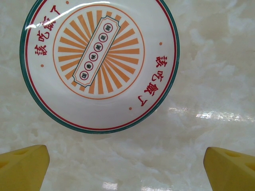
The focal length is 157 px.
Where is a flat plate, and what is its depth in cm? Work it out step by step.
Position in the image: (100, 63)
Edges: (21, 66), (177, 66)
Size in the image = 177 − 21 = 156 px
Physical size ≈ 20.2 cm
Depth = focal length × physical size ÷ size in the image = 157 × 20.2 ÷ 156 = 20.3 cm
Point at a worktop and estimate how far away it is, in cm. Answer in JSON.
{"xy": [216, 76], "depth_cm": 20.8}
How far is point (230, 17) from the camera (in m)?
0.202
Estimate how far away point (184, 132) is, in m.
0.216
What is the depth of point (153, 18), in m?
0.202
